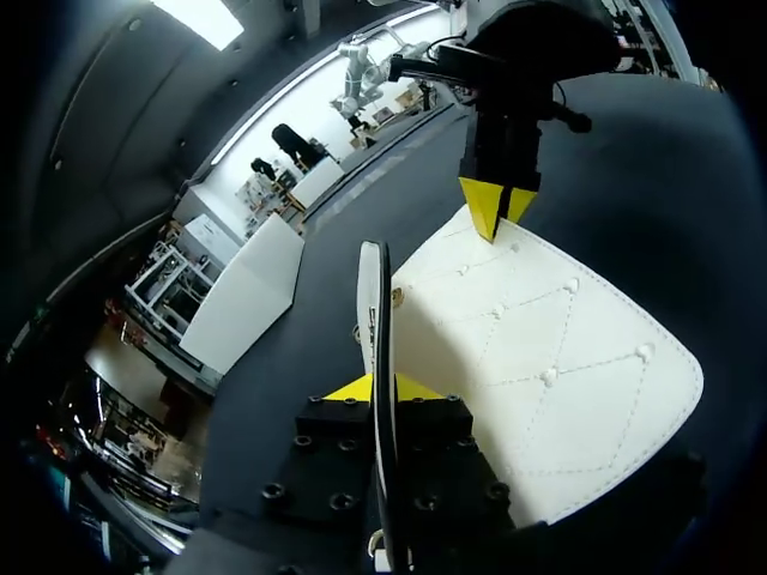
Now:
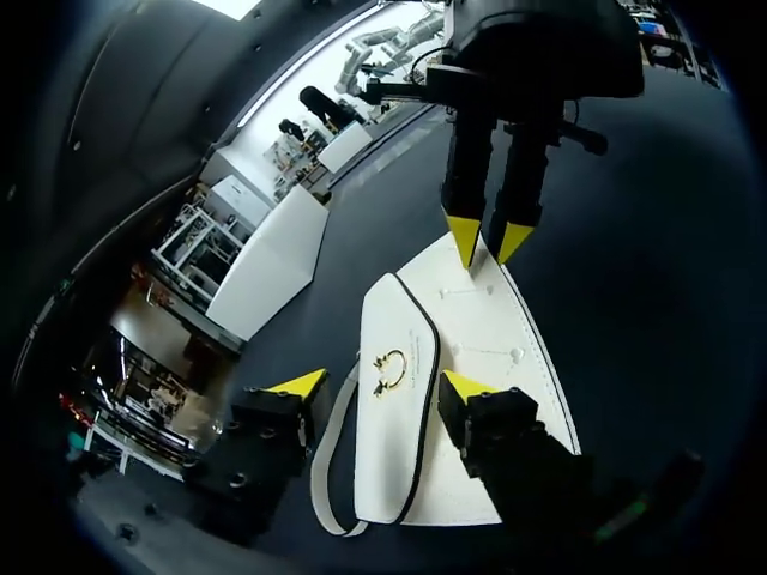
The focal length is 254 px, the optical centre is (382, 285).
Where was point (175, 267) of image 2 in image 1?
[148, 306]
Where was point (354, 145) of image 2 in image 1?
[327, 179]
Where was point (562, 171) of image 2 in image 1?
[543, 167]
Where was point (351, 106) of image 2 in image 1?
[322, 145]
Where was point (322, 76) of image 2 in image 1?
[295, 114]
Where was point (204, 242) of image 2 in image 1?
[177, 282]
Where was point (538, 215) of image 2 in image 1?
[538, 181]
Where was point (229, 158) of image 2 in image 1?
[202, 197]
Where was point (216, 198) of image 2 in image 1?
[189, 237]
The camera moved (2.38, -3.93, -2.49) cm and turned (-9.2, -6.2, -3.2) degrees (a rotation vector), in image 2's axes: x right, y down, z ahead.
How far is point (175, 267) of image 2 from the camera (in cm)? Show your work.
In image 1: (148, 306)
Lens distortion: too large to triangulate
Estimated depth ~ 250.2 cm
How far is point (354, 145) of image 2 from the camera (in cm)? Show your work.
In image 1: (327, 179)
Lens distortion: too large to triangulate
Estimated depth ~ 138.1 cm
